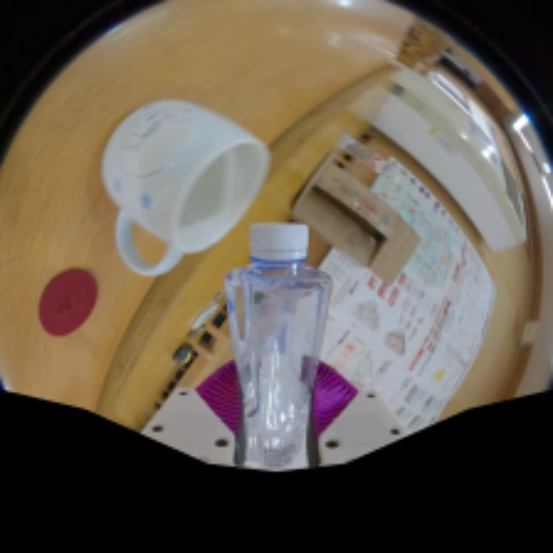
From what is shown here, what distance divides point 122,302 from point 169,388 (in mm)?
711

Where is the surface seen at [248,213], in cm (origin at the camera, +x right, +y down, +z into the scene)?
(-4.6, -10.0, 33.5)

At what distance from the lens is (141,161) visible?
0.081 m

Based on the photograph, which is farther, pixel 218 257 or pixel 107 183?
pixel 218 257

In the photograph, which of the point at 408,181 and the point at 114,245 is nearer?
the point at 114,245

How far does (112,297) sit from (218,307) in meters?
0.457

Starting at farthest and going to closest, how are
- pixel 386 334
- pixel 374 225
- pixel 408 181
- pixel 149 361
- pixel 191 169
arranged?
pixel 408 181 > pixel 386 334 > pixel 374 225 > pixel 149 361 > pixel 191 169

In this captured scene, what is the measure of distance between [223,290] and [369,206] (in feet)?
1.675

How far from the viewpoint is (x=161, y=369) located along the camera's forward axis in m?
0.473

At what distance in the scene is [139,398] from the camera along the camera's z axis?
0.418 meters

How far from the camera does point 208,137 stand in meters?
0.083

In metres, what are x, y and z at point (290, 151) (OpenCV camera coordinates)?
(0.023, -0.210, 0.323)

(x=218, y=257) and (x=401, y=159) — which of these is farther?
(x=401, y=159)

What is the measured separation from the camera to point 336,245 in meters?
0.669

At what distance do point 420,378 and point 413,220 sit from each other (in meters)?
0.775

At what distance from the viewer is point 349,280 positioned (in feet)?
2.628

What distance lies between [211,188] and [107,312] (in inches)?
8.48

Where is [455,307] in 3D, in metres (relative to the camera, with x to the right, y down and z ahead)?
(0.951, 0.168, 0.836)

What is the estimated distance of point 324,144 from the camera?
435 millimetres

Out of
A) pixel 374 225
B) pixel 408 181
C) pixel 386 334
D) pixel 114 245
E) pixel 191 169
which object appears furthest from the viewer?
pixel 408 181

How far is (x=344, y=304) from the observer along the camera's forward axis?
79.3 centimetres

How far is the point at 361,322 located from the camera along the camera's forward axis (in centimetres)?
79.3

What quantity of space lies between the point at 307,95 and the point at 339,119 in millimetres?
138
